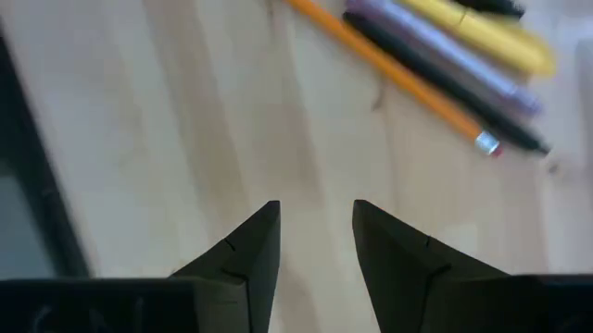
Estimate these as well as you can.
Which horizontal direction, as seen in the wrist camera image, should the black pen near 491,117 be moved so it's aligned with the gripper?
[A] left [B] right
A
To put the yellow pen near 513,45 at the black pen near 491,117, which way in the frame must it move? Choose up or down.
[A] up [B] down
B
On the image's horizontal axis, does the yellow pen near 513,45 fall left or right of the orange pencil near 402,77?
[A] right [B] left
A
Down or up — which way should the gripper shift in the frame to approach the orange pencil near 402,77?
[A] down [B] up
B
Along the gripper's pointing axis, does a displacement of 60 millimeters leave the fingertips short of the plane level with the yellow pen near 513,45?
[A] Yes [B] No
A
